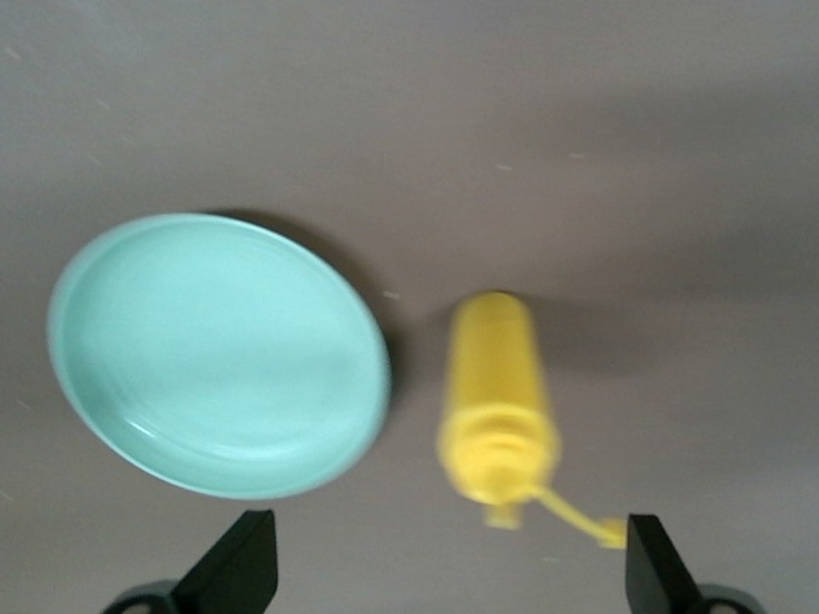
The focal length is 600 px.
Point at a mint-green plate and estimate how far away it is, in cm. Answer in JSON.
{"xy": [218, 354], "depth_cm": 38.6}
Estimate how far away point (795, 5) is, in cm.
31.7
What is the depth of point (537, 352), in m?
0.398
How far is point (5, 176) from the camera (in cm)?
34.0
